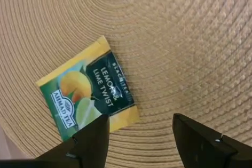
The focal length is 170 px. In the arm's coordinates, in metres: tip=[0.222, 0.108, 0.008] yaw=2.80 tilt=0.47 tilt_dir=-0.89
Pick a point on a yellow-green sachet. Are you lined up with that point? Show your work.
Yellow-green sachet: at (87, 96)
Spot straight below the gripper: (151, 118)
Offset right in the picture ≈ -0.051 m
Offset up in the picture ≈ 0.013 m
Picture right, in the arm's axes = (cos(yaw), sin(yaw)) = (cos(2.80), sin(2.80)) = (-0.942, 0.335)
Picture up, in the arm's axes = (-sin(yaw), cos(yaw)) = (-0.335, -0.942)
Move = offset right × picture right + offset up × picture up = -0.051 × (-0.942, 0.335) + 0.013 × (-0.335, -0.942) = (0.044, -0.029) m
New position = tip + move = (0.222, 0.108) + (0.044, -0.029) = (0.266, 0.079) m
Distance to move = √(0.044² + (-0.029)²) = 0.053 m
Lined up (within 0.02 m)? 0.053 ≥ 0.02, so no
